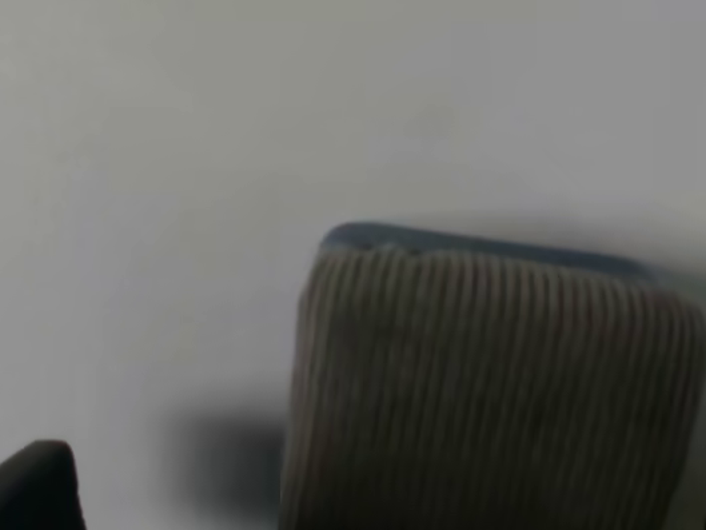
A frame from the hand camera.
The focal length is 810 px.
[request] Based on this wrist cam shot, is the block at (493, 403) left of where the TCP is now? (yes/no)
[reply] No.
